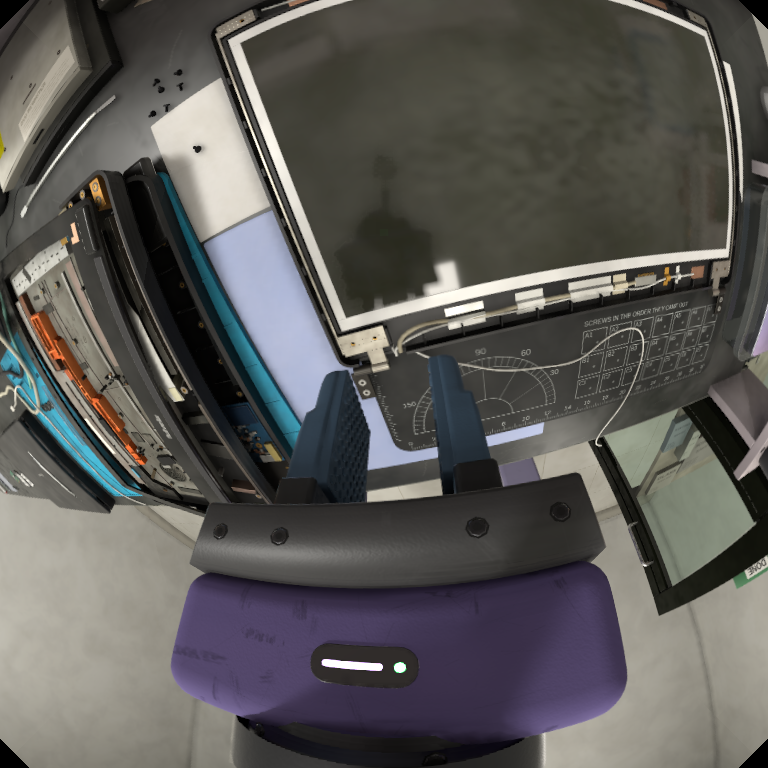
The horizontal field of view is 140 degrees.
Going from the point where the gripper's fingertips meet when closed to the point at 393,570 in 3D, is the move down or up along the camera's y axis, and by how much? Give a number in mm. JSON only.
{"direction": "down", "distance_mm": 30}

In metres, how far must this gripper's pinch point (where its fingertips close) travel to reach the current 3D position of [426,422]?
0.121

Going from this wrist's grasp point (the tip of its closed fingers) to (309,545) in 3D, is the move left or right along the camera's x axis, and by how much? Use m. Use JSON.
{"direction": "left", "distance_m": 0.021}

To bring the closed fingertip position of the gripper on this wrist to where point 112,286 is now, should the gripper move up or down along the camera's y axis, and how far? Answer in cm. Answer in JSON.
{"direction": "up", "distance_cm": 6.0}

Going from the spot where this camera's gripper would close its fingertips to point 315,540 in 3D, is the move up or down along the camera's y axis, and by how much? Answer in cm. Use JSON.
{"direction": "down", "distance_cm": 2.8}

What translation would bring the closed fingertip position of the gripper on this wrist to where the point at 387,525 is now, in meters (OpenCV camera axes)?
(-0.004, 0.023, -0.070)

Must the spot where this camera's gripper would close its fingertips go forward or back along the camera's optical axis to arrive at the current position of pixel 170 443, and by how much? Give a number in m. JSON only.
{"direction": "forward", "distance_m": 0.082}

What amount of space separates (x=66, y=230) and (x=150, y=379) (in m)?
0.114

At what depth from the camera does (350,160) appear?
0.127 meters

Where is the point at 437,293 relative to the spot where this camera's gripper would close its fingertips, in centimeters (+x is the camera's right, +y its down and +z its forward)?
(2.5, -5.7, 4.0)

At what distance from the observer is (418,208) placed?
0.142 metres

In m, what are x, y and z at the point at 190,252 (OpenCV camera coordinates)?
(-0.118, -0.080, 0.156)

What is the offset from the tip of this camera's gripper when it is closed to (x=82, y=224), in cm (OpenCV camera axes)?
(-16.2, -8.9, -3.7)

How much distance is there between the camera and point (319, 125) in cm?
11.5

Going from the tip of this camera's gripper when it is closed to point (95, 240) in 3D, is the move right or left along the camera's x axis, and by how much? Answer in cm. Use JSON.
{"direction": "left", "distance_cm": 15.6}

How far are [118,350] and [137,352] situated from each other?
0.94 inches

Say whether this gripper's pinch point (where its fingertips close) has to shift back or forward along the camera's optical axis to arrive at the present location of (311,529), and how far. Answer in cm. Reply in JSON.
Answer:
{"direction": "back", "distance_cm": 6.8}

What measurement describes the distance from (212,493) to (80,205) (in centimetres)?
26.0

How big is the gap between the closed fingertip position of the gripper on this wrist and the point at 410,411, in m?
0.109

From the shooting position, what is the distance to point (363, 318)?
0.181 m
